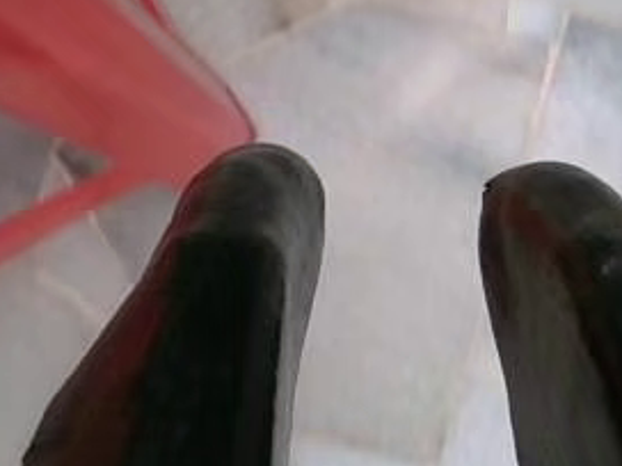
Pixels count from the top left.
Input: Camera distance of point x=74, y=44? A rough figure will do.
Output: 36 cm
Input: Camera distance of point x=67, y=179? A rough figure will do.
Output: 66 cm
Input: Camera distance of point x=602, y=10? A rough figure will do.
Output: 66 cm
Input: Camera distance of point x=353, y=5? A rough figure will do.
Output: 67 cm
